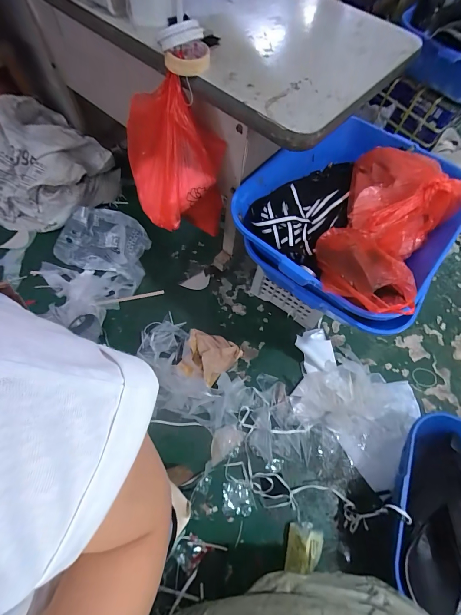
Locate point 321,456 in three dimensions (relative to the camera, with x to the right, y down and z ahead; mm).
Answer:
(301, 492, 974)

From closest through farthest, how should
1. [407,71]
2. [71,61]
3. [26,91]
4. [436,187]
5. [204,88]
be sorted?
[204,88] < [436,187] < [71,61] < [26,91] < [407,71]

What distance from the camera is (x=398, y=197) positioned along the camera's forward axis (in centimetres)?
73.2

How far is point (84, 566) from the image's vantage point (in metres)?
0.24

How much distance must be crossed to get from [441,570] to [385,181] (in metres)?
1.02

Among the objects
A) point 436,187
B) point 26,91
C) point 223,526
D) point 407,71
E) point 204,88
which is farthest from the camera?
point 407,71

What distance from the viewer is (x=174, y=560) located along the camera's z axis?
82.5cm

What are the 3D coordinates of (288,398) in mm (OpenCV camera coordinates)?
(202, 320, 1035)

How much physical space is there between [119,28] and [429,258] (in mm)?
843

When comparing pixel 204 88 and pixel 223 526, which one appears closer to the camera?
pixel 204 88

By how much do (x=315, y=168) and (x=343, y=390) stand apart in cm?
74.4

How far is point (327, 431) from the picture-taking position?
98.9cm

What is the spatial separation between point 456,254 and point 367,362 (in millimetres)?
678

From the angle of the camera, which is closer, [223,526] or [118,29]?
[118,29]

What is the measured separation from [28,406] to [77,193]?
1232mm

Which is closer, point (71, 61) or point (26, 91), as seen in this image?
point (71, 61)

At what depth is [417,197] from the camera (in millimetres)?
692

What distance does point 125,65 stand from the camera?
0.66 metres

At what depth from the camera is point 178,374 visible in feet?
3.34

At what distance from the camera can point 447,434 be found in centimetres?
87.6

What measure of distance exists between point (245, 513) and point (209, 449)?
0.21 metres

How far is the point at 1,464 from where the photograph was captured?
0.370ft

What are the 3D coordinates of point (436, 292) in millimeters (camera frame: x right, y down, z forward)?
(852, -64, 1221)
